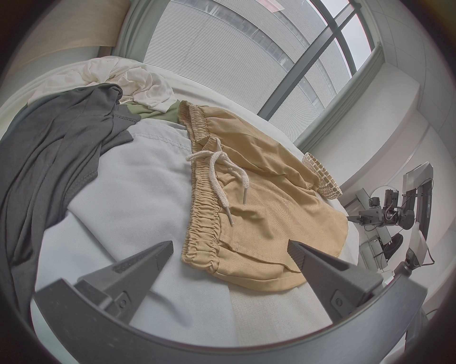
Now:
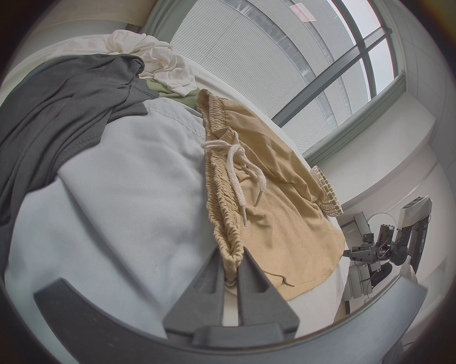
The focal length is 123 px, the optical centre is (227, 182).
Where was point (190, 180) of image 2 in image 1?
[181, 193]
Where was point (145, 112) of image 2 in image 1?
[131, 139]
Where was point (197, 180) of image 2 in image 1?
[187, 192]
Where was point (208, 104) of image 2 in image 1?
[190, 115]
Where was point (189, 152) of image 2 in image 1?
[178, 166]
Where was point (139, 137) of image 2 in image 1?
[130, 164]
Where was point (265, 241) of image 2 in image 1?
[262, 233]
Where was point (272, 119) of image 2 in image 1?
[258, 113]
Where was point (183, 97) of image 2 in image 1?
[165, 113]
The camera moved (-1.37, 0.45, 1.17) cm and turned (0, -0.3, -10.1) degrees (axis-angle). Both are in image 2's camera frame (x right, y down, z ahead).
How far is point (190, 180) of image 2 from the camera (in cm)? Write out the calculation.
In image 1: (181, 193)
Lens distortion: small
Without the rotation = (181, 193) rotated by (0, 0.3, 10.1) degrees = (181, 185)
Disparity in x = 181 - 190 = -9 px, too small to triangulate
Depth by eye ≈ 11.6 cm
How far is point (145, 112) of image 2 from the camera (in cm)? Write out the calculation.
In image 1: (131, 139)
Lens distortion: too large to triangulate
Depth by eye ≈ 9.5 cm
